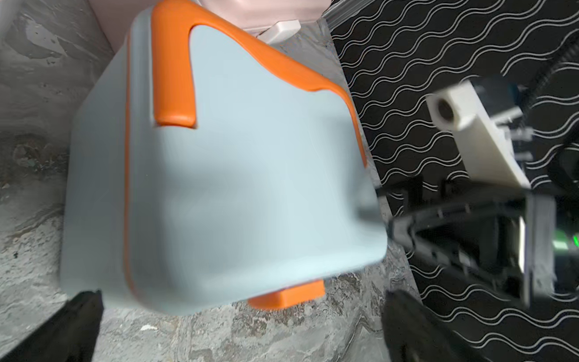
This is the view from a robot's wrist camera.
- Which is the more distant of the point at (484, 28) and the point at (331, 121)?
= point at (484, 28)
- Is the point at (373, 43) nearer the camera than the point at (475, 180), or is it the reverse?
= point at (475, 180)
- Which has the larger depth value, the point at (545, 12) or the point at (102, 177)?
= point at (545, 12)
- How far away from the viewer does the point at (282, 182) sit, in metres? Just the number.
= 0.168
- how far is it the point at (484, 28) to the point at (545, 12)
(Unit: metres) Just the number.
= 0.086
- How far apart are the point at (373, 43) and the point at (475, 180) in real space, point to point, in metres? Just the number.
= 0.612
